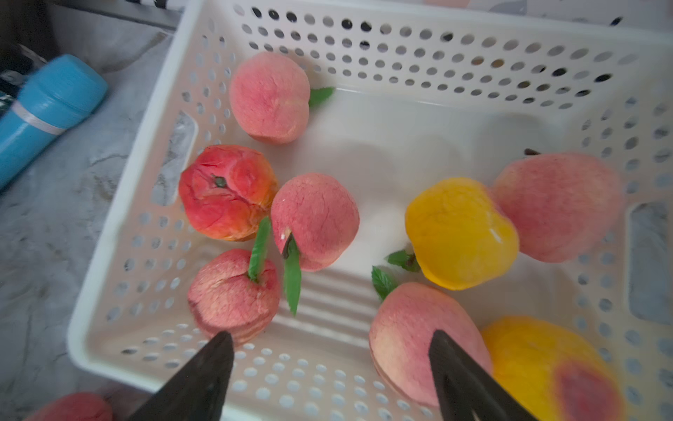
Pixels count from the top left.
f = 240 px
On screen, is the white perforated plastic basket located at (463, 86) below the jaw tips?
no
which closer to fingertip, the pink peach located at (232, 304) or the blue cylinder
the pink peach
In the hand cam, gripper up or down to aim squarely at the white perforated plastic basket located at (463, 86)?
up
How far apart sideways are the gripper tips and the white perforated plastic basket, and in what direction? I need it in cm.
11.3 centimeters to the right
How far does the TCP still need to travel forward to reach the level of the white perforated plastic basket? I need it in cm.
16.5 centimeters
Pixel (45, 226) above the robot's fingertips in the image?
yes
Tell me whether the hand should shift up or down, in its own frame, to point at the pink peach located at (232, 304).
down
